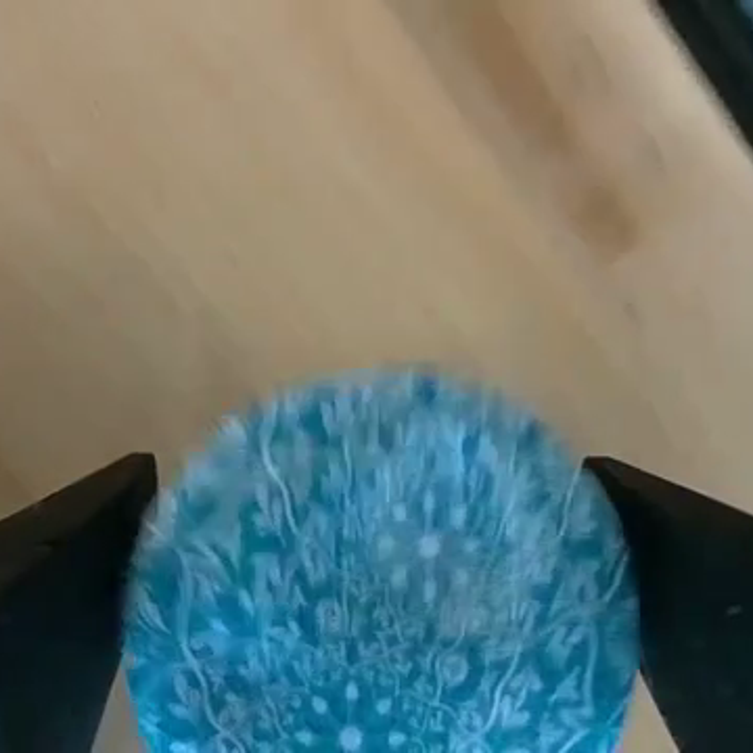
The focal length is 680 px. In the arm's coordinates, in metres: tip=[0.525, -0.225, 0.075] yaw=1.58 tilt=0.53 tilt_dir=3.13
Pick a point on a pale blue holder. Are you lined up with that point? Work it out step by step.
Pale blue holder: at (379, 565)
Going straight down, the gripper lands at: (373, 501)
Offset right in the image: about -0.002 m
Offset up in the image: about -0.008 m
Image right, in the arm's axes = (cos(yaw), sin(yaw)) = (cos(1.58), sin(1.58)) = (-0.009, 1.000)
Image up, in the arm's axes = (-sin(yaw), cos(yaw)) = (-1.000, -0.009)
Move = offset right * image right + offset up * image up = -0.002 * (-0.009, 1.000) + (-0.008) * (-1.000, -0.009) = (0.008, -0.002) m
Target = tip + move = (0.525, -0.225) + (0.008, -0.002) = (0.533, -0.227) m
Length of the move = sqrt(0.008^2 + (-0.002)^2) = 0.008 m
Lined up (within 0.02 m)? 0.008 < 0.02, so yes
